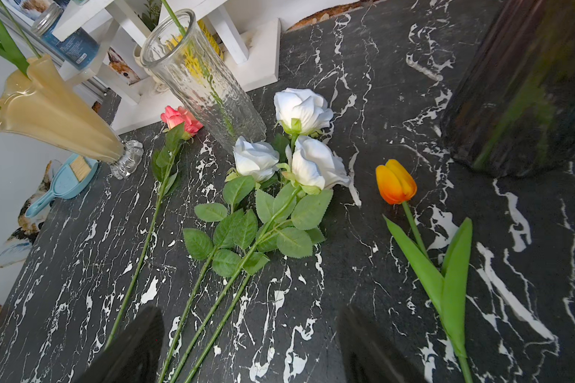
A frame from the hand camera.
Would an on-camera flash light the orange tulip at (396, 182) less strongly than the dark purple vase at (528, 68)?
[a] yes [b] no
a
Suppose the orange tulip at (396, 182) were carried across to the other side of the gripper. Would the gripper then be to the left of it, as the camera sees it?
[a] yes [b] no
b
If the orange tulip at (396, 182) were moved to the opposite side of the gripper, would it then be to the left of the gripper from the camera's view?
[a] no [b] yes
b
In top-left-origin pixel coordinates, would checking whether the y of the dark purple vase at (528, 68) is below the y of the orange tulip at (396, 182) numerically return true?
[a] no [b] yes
b
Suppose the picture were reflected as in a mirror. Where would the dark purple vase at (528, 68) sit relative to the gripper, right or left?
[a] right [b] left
b
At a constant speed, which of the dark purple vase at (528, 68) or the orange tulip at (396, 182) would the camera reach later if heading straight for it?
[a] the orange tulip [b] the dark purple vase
a
